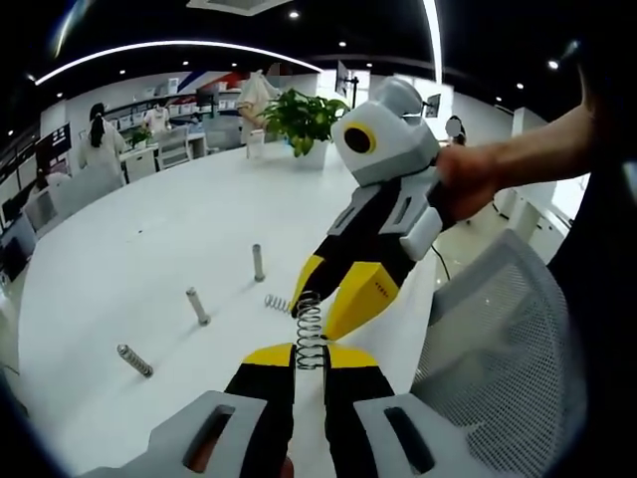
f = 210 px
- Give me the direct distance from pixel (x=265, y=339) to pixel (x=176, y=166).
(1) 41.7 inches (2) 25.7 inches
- (1) 41.7 inches
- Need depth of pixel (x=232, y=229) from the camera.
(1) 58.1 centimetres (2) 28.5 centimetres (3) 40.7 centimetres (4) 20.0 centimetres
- (3) 40.7 centimetres
